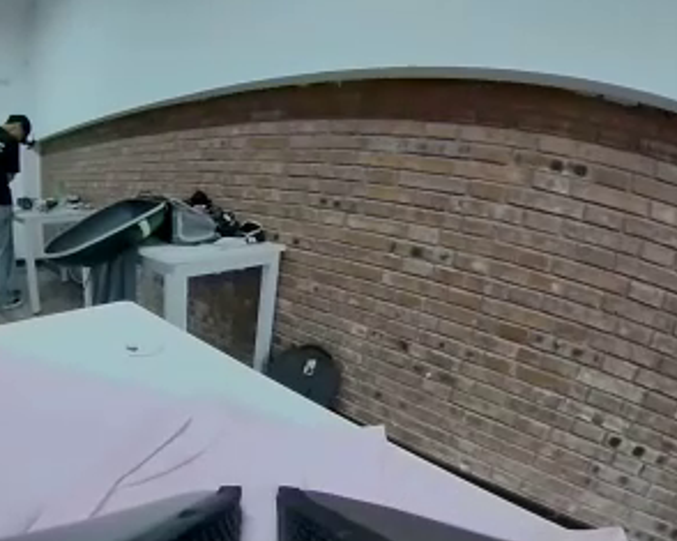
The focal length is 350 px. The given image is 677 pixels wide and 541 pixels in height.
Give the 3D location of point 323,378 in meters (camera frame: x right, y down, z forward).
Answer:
(-0.052, 0.435, 1.360)

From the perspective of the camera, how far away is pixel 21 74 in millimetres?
2572

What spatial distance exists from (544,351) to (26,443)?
1.281 metres

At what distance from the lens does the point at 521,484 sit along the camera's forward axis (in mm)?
1105

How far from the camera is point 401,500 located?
0.241 metres

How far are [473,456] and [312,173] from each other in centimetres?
125.8

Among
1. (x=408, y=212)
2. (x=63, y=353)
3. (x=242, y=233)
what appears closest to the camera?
(x=63, y=353)

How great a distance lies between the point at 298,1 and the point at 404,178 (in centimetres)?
79.8

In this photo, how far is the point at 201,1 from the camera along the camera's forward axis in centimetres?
141.1

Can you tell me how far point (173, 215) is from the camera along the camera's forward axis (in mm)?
1140

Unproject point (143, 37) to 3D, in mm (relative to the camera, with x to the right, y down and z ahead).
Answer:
(-1027, -1384, 1637)

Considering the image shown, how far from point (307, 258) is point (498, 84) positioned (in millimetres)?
934

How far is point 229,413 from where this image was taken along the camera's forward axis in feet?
0.989

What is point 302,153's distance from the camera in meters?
1.413

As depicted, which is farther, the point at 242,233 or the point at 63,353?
the point at 242,233

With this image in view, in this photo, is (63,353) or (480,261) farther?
(480,261)

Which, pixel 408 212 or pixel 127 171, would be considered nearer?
pixel 408 212

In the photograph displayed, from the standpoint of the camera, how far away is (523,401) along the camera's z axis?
3.621ft

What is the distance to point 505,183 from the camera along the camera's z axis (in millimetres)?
1090

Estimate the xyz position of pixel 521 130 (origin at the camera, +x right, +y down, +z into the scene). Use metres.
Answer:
(0.575, -0.440, 1.050)

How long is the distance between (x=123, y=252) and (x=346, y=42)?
3.455 feet

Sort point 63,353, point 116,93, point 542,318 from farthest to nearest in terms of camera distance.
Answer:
point 116,93 > point 542,318 > point 63,353

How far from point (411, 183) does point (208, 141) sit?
1050mm
